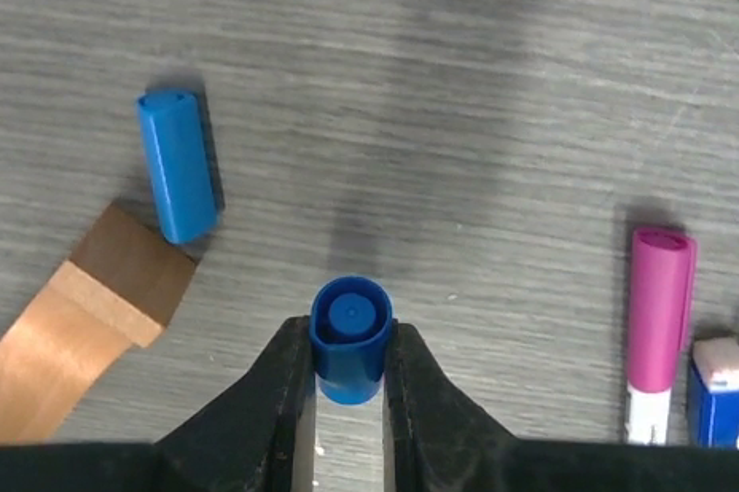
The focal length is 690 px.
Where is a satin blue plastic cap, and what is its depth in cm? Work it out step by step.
Pixel: (349, 311)
Edge pixels: (311, 339), (389, 339)
Apparent size = 389 − 311 = 78 px
Actual size ≈ 1.5 cm
Depth = focal length × actual size ÷ apparent size = 690 × 1.5 ÷ 78 = 13.3 cm
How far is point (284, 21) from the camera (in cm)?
13.2
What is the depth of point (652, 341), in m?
0.15
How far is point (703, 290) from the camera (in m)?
0.16
